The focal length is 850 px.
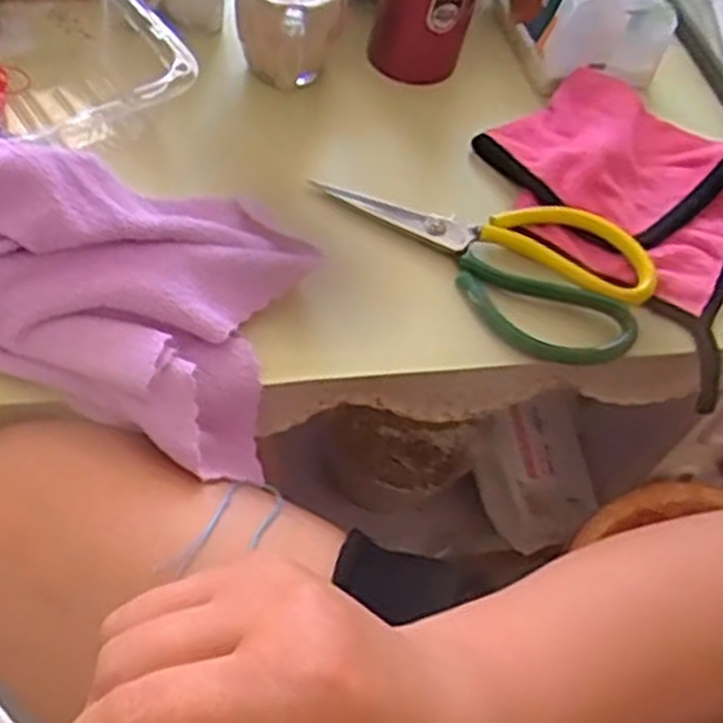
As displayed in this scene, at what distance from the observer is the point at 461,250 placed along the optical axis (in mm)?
535

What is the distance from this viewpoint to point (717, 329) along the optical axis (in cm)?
54.3

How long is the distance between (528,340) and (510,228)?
0.266 feet

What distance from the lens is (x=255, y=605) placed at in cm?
21.7

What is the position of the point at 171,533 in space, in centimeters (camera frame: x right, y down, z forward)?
(-9.5, 8.5, 41.6)

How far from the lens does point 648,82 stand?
26.05 inches

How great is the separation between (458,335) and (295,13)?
0.231 metres

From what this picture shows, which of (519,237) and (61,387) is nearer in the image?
(61,387)

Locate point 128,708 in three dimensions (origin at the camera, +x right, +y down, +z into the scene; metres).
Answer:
(-0.053, 0.079, 0.191)

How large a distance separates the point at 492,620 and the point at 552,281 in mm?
280

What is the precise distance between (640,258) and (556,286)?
0.059 m

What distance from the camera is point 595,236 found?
1.819 feet

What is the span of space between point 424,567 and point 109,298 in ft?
0.732

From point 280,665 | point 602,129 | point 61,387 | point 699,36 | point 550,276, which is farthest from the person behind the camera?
point 699,36

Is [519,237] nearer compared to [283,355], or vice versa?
[283,355]

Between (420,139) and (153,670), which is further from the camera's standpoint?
(420,139)

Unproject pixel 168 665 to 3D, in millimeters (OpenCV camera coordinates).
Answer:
(-47, 73, 203)

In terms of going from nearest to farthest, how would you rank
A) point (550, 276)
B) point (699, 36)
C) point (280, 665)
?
point (280, 665)
point (550, 276)
point (699, 36)

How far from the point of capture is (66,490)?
41.3cm

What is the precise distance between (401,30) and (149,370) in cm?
36.6

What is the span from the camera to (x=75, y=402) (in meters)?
0.429

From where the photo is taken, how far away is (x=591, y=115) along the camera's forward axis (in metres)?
0.599

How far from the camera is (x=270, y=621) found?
210 millimetres
